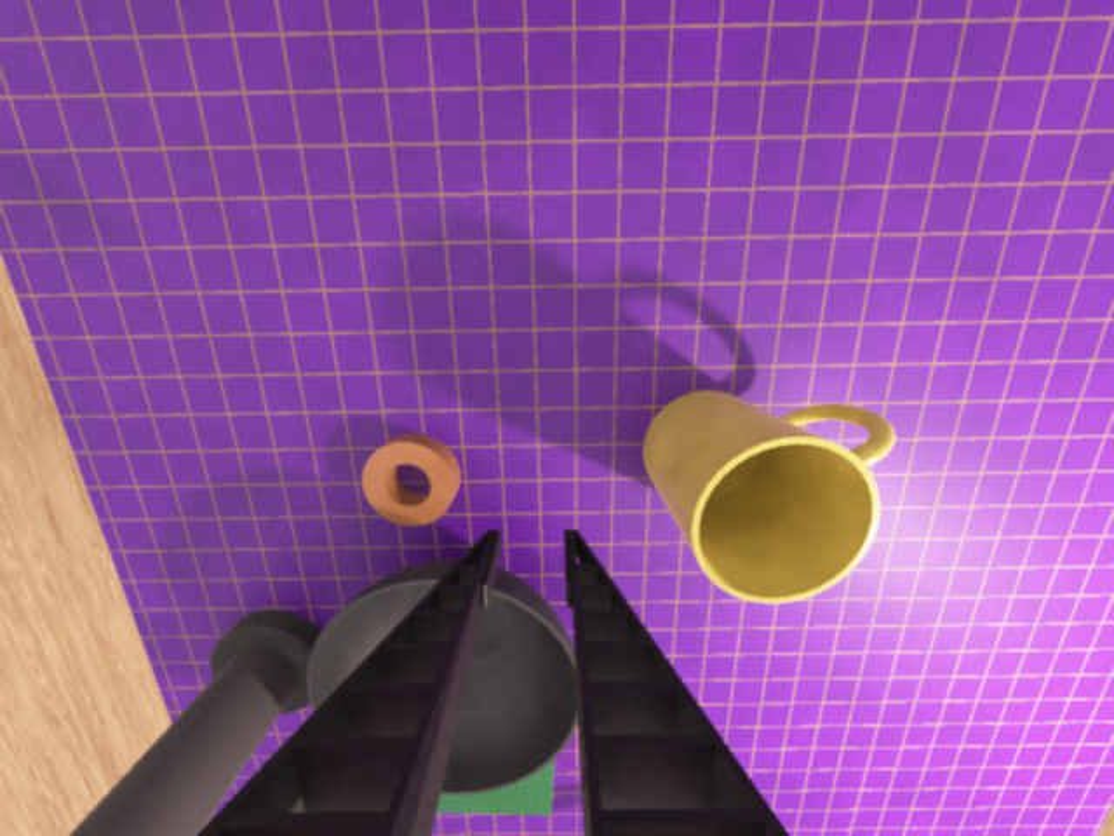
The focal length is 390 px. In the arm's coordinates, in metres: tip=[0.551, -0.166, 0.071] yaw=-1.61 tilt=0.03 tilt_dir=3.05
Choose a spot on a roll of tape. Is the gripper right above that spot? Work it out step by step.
Roll of tape: at (402, 498)
Where the gripper would land: (543, 438)
Offset right in the image ≈ -0.101 m
Offset up in the image ≈ -0.040 m
Image right, in the arm's axes = (cos(yaw), sin(yaw)) = (cos(-1.61), sin(-1.61)) = (-0.039, -0.999)
Image up, in the arm's axes = (-sin(yaw), cos(yaw)) = (0.999, -0.039)
Move = offset right * image right + offset up * image up = -0.101 * (-0.039, -0.999) + (-0.040) * (0.999, -0.039) = (-0.036, 0.102) m
Goal = tip + move = (0.551, -0.166) + (-0.036, 0.102) = (0.515, -0.064) m
Distance to move = sqrt((-0.036)^2 + 0.102^2) = 0.108 m
Lined up (within 0.02 m)? 0.108 >= 0.02, so no
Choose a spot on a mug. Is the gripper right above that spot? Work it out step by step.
Mug: at (771, 497)
Where the gripper would land: (543, 438)
Offset right in the image ≈ 0.150 m
Offset up in the image ≈ -0.029 m
Image right, in the arm's axes = (cos(yaw), sin(yaw)) = (cos(-1.61), sin(-1.61)) = (-0.039, -0.999)
Image up, in the arm's axes = (-sin(yaw), cos(yaw)) = (0.999, -0.039)
Move = offset right * image right + offset up * image up = 0.150 * (-0.039, -0.999) + (-0.029) * (0.999, -0.039) = (-0.035, -0.149) m
Goal = tip + move = (0.551, -0.166) + (-0.035, -0.149) = (0.516, -0.315) m
Distance to move = sqrt((-0.035)^2 + (-0.149)^2) = 0.153 m
Lined up (within 0.02 m)? 0.153 >= 0.02, so no
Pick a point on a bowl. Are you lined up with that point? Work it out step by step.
Bowl: at (502, 681)
Where the gripper would land: (543, 438)
Offset right in the image ≈ -0.037 m
Offset up in the image ≈ -0.206 m
Image right, in the arm's axes = (cos(yaw), sin(yaw)) = (cos(-1.61), sin(-1.61)) = (-0.039, -0.999)
Image up, in the arm's axes = (-sin(yaw), cos(yaw)) = (0.999, -0.039)
Move = offset right * image right + offset up * image up = -0.037 * (-0.039, -0.999) + (-0.206) * (0.999, -0.039) = (-0.204, 0.045) m
Goal = tip + move = (0.551, -0.166) + (-0.204, 0.045) = (0.347, -0.121) m
Distance to move = sqrt((-0.204)^2 + 0.045^2) = 0.209 m
Lined up (within 0.02 m)? 0.209 >= 0.02, so no
